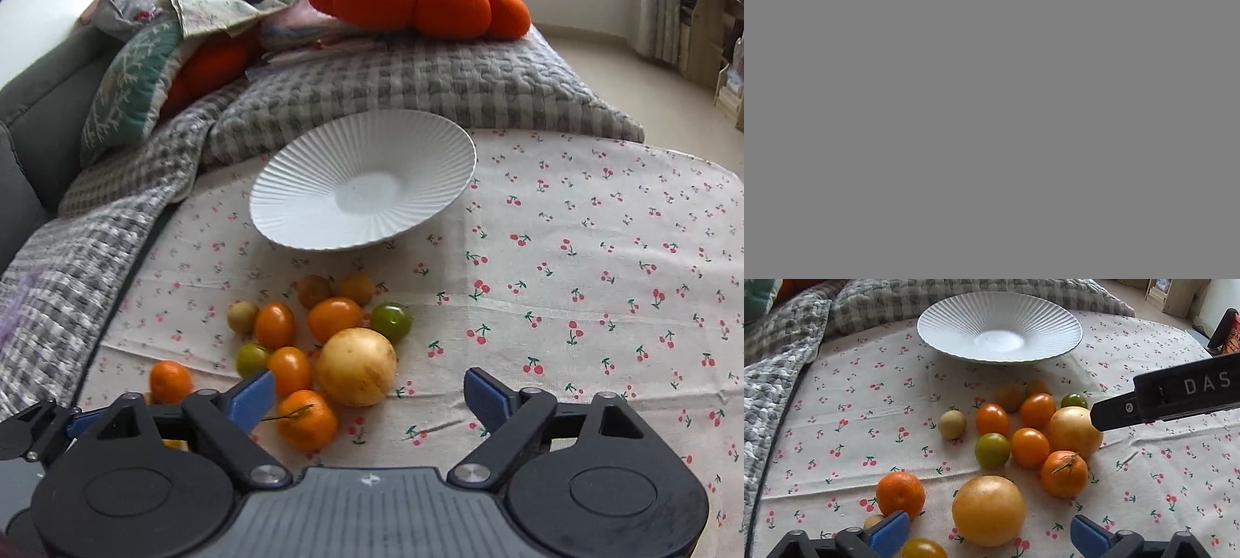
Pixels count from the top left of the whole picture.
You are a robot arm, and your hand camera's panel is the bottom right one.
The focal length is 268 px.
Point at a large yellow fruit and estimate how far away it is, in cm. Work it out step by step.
Pixel: (988, 511)
Endpoints: (955, 525), (1022, 496)
Size in pixels = √((1022 - 955)² + (525 - 496)²) = 73 px
Real size ≈ 5.0 cm
Depth = focal length × real size / size in pixels = 268 × 5.0 / 73 = 18.4 cm
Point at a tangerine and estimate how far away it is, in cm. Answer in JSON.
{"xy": [900, 490], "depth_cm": 18.3}
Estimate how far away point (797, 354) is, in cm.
28.2
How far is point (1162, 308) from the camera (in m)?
1.44
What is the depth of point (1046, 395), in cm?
24.8
